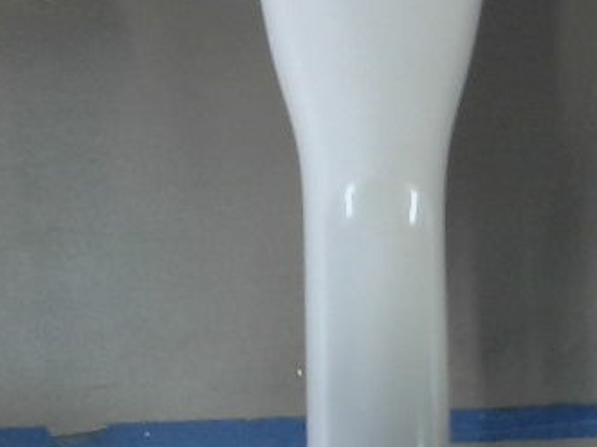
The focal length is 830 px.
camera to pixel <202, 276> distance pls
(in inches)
8.5 in
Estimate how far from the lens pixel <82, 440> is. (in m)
0.230 m
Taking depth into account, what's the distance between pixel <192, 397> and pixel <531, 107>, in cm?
11.6 cm
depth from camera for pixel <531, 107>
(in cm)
20.3 cm
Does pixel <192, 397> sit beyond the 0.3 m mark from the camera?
Nope
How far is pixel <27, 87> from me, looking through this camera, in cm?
20.6 cm
